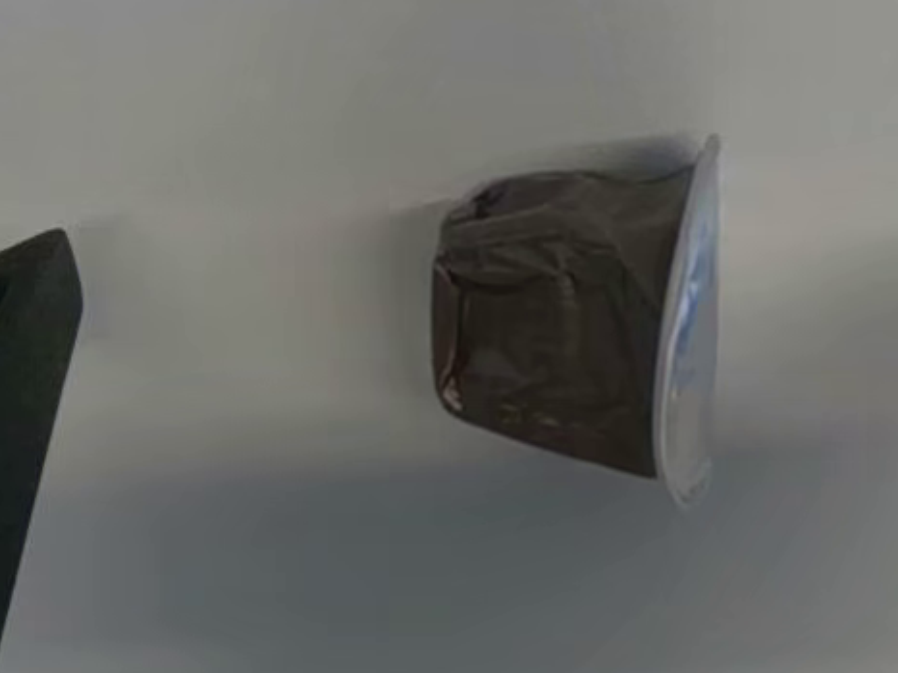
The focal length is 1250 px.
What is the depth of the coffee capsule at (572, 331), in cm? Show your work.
Physical span ≈ 2.9 cm
Edge pixels: (571, 458), (575, 167)
Span in pixels = √((575 - 571)² + (458 - 167)²) = 291 px
Distance = focal length × physical span / span in pixels = 1250 × 2.9 / 291 = 12.5 cm
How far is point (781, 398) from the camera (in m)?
0.141
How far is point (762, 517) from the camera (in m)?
0.145
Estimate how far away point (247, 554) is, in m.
0.146
